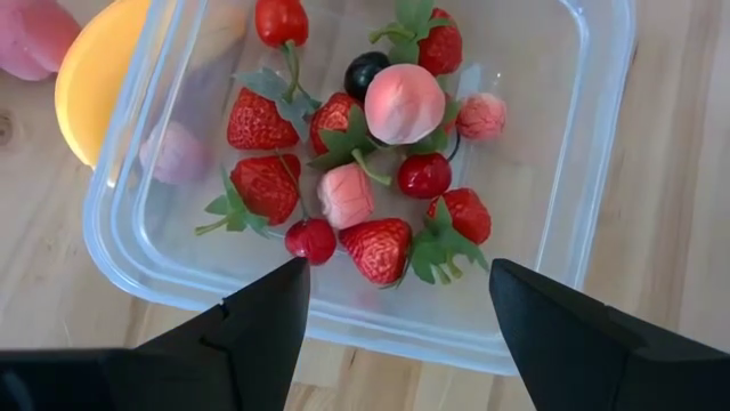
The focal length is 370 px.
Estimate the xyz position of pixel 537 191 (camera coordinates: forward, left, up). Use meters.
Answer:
(0.215, -0.099, 0.011)

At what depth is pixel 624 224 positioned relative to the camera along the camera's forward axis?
22.9cm

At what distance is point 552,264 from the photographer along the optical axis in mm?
216

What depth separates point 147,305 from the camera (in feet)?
0.55

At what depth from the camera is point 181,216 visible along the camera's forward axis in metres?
0.17

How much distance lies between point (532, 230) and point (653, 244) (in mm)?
90

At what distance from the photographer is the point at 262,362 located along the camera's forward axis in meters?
0.07

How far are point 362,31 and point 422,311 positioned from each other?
15.2 centimetres

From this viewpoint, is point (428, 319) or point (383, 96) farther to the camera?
point (428, 319)

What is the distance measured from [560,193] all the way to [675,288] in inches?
4.17

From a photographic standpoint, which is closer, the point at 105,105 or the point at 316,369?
the point at 105,105

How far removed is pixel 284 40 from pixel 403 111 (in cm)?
7.0

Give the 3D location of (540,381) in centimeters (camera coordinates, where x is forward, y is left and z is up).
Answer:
(8.2, -3.8, -3.8)

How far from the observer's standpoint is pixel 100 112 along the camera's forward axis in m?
0.14

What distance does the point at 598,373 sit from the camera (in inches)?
2.52

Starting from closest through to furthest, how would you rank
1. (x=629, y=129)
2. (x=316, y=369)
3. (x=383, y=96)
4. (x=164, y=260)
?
(x=164, y=260), (x=383, y=96), (x=316, y=369), (x=629, y=129)

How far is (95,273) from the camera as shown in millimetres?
164

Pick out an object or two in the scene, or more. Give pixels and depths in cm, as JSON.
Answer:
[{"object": "yellow lemon", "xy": [97, 80], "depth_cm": 14.1}]
